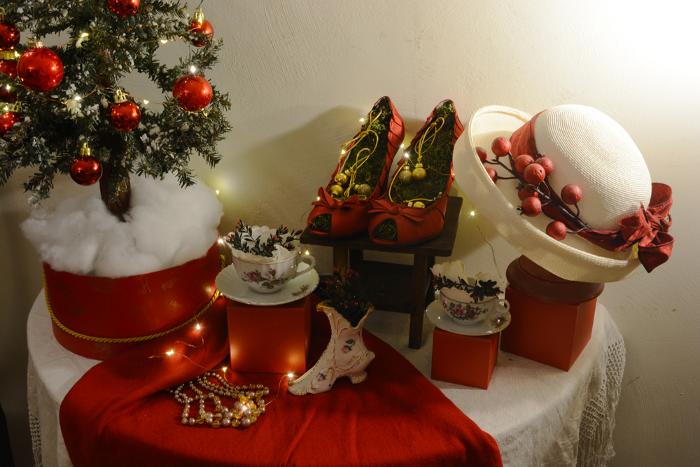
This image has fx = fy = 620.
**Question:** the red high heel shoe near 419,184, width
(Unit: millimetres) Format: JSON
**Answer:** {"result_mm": 90}

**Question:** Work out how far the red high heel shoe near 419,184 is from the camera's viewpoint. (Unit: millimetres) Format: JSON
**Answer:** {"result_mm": 969}

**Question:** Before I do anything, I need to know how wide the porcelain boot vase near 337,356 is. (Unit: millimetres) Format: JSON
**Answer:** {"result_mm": 112}

